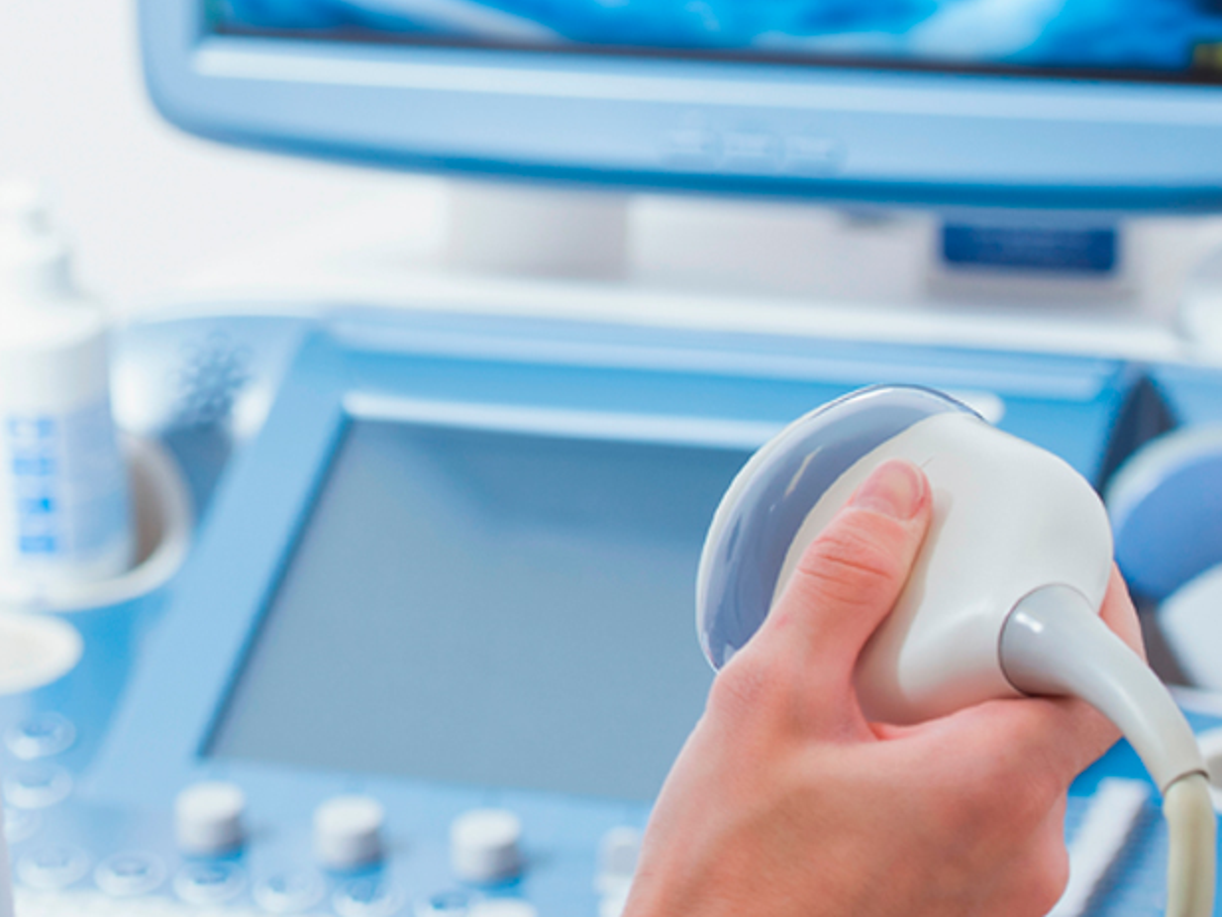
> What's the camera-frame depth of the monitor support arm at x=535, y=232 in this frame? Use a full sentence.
The picture puts the monitor support arm at x=535, y=232 at a depth of 1.28 metres.
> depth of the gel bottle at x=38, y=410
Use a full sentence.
In this image, the depth of the gel bottle at x=38, y=410 is roughly 1.15 metres.
